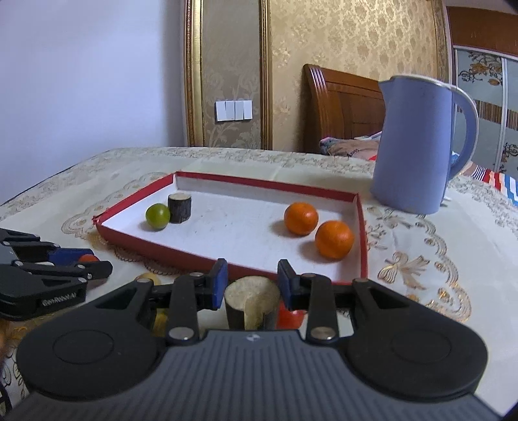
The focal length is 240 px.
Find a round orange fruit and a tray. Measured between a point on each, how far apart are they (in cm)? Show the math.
Round orange fruit: pixel (301, 217), depth ≈ 28.5 cm
Tray: pixel (234, 222), depth ≈ 32.6 cm
Gap across the image ≈ 8.3 cm
Depth gap = 32.6 − 28.5 = 4.1 cm
Straight-line distance = √(gap across the image² + depth gap²) = √(8.3² + 4.1²) = 9.3 cm
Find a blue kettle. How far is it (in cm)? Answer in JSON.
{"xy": [414, 168], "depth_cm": 32.6}
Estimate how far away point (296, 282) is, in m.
0.100
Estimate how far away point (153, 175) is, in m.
0.518
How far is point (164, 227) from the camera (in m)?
0.307
